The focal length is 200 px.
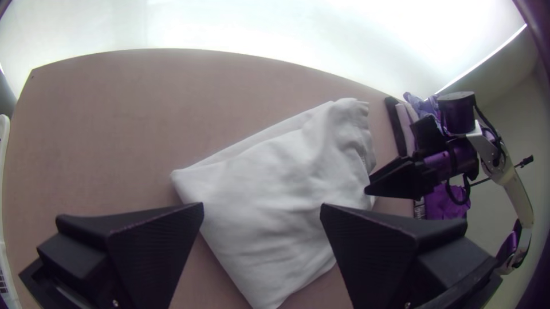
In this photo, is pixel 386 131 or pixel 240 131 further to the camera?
pixel 386 131

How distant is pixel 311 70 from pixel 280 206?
31.5 cm

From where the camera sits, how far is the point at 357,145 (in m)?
0.262

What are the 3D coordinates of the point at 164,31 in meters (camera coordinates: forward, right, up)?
(0.341, -0.217, 0.286)

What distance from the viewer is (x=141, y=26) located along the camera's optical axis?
306 mm

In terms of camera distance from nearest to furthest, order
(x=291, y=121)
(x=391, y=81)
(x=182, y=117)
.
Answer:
(x=182, y=117)
(x=291, y=121)
(x=391, y=81)

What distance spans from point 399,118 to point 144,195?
0.574 metres

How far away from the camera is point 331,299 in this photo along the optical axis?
0.780 ft

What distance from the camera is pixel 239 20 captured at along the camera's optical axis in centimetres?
36.3

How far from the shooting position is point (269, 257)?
0.183 metres

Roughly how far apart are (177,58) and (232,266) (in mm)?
312

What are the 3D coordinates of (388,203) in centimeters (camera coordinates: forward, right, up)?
(34.5, 26.8, -9.6)

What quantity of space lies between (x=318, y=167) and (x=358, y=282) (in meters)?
0.168

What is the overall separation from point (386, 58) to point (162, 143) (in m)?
0.705

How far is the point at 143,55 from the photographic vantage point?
0.841 feet

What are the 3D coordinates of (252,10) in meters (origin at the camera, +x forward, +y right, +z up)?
(0.343, -0.019, 0.324)

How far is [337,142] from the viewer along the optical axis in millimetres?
252

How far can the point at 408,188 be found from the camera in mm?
207

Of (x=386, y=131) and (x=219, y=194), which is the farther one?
(x=386, y=131)

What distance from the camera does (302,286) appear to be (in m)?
0.194

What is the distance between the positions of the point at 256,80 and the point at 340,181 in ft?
0.692

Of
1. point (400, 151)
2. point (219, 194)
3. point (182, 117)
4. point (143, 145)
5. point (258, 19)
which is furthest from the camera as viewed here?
point (400, 151)

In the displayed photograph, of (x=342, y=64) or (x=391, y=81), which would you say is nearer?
(x=342, y=64)
